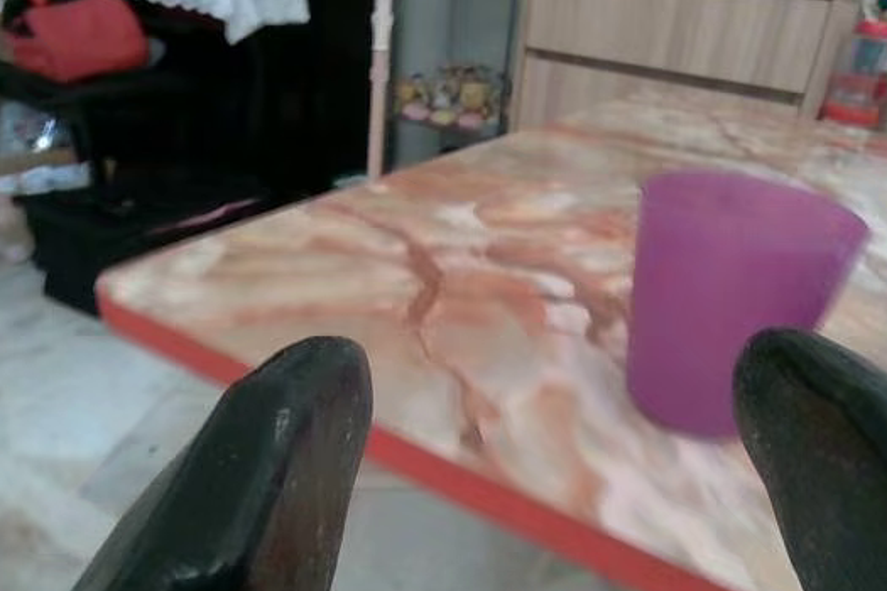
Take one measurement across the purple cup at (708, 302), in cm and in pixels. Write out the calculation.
Physical size ~ 5.9 cm
Edge pixels: (632, 288), (816, 324)
Apparent size = sqrt((816 - 632)**2 + (324 - 288)**2) = 187 px
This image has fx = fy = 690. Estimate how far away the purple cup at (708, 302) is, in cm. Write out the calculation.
Distance = focal length * physical size / apparent size = 690 * 5.9 / 187 = 21.8 cm
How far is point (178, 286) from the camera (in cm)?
30.2
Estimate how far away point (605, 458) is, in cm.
23.1
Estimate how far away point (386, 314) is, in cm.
30.1
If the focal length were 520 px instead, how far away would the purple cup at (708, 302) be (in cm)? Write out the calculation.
Distance = focal length * physical size / apparent size = 520 * 5.9 / 187 = 16.4 cm
